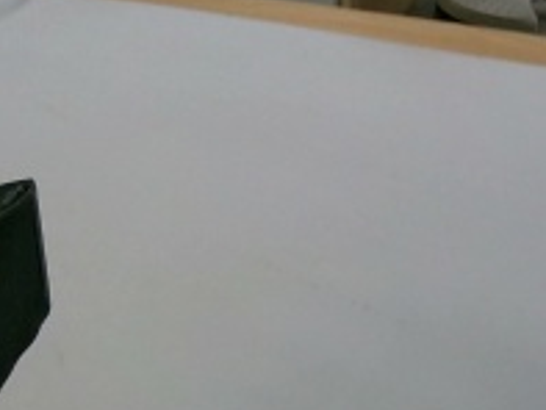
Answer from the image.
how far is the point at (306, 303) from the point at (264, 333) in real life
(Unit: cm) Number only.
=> 2.2
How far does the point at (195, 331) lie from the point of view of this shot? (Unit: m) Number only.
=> 0.236
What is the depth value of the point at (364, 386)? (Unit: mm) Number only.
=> 212
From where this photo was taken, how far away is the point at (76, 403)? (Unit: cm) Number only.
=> 21.5
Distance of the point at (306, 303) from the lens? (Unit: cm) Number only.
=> 24.3
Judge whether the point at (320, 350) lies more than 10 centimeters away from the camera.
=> Yes
